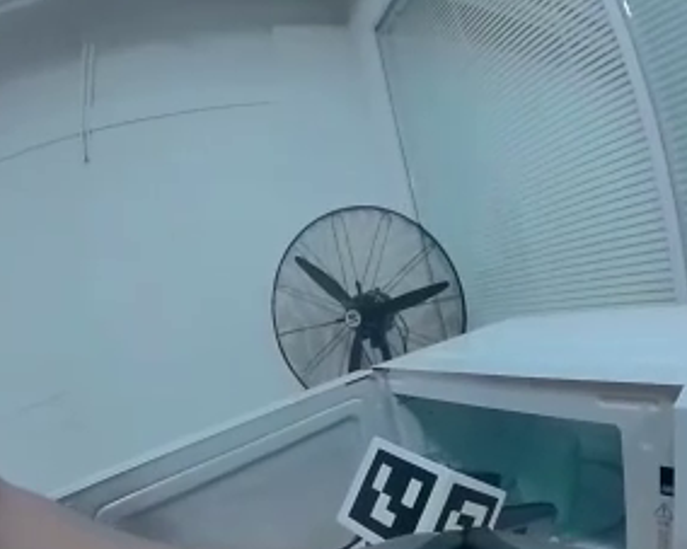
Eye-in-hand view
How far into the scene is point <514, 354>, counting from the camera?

12.1 inches

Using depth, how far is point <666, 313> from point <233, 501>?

19.6 inches

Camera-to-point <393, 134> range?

65.4 inches

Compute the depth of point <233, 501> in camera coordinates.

12.7 inches

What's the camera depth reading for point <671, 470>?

5.3 inches

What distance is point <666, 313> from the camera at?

11.6 inches

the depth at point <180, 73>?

68.3 inches

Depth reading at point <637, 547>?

6.0 inches

